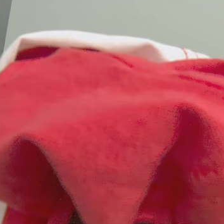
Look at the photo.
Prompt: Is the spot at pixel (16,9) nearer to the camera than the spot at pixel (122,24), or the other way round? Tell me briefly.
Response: It's the spot at pixel (16,9).

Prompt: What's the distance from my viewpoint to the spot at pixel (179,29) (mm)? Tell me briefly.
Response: That's 630 millimetres.

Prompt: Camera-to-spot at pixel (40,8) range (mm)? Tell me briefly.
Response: The depth is 495 millimetres.

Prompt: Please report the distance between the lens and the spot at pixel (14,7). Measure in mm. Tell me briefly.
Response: Approximately 478 millimetres.

